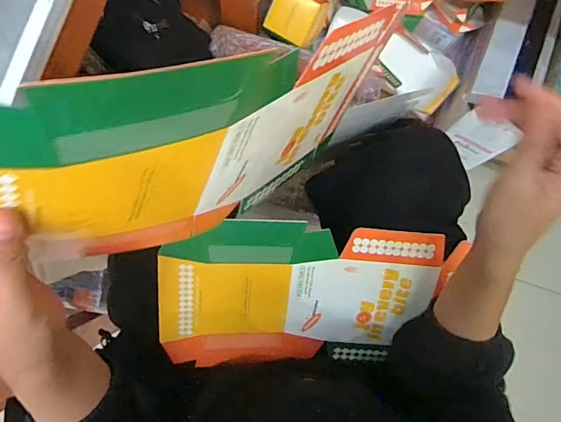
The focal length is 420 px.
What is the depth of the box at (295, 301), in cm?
45.2
